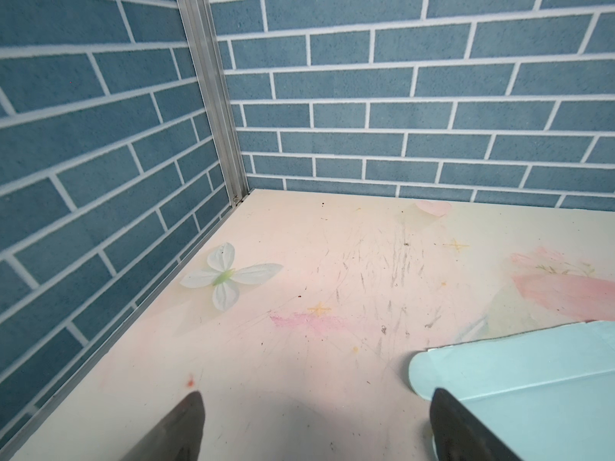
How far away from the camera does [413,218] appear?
1.256 ft

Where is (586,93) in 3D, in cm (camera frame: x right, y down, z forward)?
(36.3, -16.6, 34.0)

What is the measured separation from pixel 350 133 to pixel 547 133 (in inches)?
11.13

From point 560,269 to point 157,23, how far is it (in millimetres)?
566

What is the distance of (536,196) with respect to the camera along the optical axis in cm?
41.6

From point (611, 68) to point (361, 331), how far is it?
17.04 inches

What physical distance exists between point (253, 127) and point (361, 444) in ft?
1.55

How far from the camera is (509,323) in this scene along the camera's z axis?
9.07 inches

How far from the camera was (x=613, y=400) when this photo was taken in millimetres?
173

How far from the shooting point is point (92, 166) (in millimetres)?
287

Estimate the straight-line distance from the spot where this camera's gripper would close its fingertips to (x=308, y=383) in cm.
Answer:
12.6

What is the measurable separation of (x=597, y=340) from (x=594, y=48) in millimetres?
326

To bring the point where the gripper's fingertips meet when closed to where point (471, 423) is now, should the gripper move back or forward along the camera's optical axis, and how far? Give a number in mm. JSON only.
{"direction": "back", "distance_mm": 22}

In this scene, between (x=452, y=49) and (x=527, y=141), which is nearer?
(x=452, y=49)

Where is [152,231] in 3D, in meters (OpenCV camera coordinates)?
(-0.213, 0.003, 0.363)

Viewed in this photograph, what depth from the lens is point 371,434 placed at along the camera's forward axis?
169mm

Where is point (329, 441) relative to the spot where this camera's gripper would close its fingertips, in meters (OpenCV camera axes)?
(0.013, 0.078, 0.078)

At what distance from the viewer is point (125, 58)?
0.32 meters

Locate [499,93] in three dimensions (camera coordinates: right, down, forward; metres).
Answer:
(0.267, -0.177, 0.366)

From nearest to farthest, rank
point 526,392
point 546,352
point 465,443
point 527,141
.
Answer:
point 465,443 < point 526,392 < point 546,352 < point 527,141

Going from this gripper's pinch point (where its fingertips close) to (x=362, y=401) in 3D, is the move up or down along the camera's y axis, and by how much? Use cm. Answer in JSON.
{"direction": "down", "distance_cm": 6.3}

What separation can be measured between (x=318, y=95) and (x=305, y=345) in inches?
14.36

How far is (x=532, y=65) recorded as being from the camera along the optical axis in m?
0.34

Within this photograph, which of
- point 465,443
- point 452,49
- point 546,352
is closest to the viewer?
point 465,443

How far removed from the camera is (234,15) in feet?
1.36

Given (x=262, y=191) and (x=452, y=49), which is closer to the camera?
(x=452, y=49)

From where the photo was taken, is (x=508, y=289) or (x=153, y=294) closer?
(x=508, y=289)
